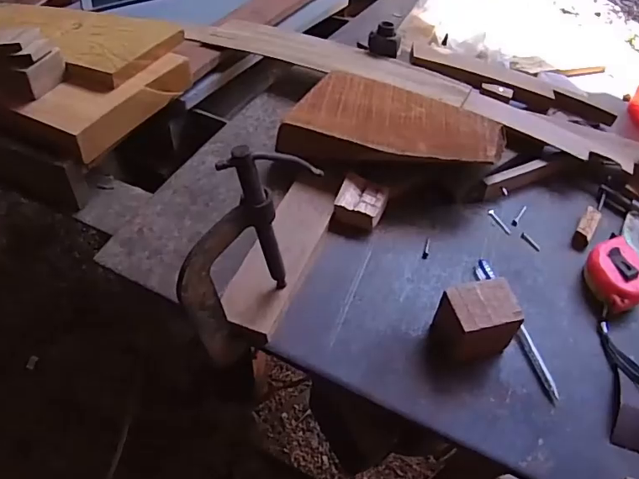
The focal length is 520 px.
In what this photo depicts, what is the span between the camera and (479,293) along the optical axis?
0.363 m

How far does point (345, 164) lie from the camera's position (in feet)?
1.495

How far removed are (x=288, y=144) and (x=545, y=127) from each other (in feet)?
0.919

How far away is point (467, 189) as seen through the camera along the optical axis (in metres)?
0.482

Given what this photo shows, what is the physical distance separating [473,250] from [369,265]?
0.100 metres

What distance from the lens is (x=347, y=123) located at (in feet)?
1.515

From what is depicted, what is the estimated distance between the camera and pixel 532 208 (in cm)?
49.2

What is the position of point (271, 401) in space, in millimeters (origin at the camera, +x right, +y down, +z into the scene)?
(-102, 344, 1065)

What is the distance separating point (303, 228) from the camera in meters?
0.431

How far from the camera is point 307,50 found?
0.590 m

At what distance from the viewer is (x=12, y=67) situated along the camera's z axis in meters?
0.442

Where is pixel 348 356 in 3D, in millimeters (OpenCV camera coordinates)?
(21, 86, 377)

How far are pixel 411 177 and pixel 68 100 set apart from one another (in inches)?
13.10

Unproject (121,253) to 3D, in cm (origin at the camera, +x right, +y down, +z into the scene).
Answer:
(-16.7, 0.8, 41.9)

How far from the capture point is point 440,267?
0.434 metres
